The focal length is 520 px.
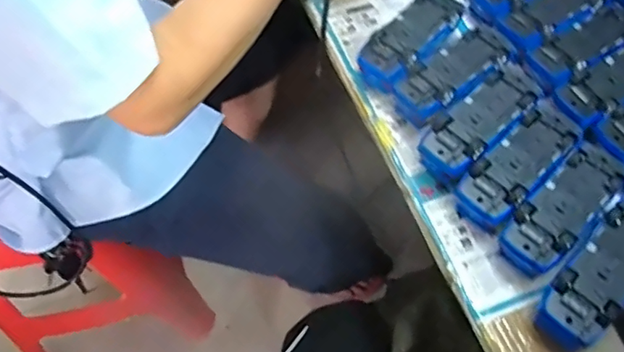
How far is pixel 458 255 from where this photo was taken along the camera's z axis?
0.441 meters

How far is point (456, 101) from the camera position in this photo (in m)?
0.486

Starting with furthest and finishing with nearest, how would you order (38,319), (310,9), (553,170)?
1. (38,319)
2. (310,9)
3. (553,170)

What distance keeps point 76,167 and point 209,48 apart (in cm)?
27.3

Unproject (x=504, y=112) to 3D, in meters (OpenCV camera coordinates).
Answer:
(0.179, -0.059, 0.472)

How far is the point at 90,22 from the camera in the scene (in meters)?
0.412

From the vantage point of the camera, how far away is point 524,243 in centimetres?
40.7

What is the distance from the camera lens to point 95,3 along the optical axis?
41.3 centimetres

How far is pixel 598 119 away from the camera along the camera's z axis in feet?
1.527

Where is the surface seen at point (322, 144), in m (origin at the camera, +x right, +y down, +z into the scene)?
(0.024, -0.064, 1.101)

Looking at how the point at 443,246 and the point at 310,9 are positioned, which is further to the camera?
the point at 310,9

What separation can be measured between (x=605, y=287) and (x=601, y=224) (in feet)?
0.177

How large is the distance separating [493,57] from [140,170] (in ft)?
1.433

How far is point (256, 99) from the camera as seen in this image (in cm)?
103.1

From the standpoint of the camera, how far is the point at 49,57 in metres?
0.415

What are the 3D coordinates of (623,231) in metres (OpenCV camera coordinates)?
(0.252, 0.044, 0.397)

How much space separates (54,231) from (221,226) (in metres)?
0.196

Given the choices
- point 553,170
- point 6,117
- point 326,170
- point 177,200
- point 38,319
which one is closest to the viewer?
point 553,170

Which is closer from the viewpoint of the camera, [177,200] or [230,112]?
[177,200]

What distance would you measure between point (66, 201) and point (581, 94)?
0.590 meters

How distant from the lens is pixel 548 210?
41.7 cm

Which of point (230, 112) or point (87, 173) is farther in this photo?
point (230, 112)

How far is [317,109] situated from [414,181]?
63.7cm
